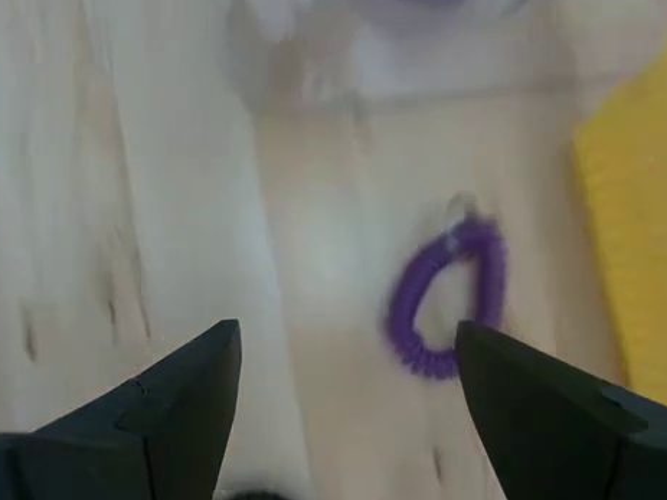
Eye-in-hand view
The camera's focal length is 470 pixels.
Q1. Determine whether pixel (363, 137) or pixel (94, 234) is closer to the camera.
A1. Pixel (94, 234).

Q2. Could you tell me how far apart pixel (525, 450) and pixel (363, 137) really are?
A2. 119 mm.

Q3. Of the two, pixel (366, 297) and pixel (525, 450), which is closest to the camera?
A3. Pixel (525, 450).

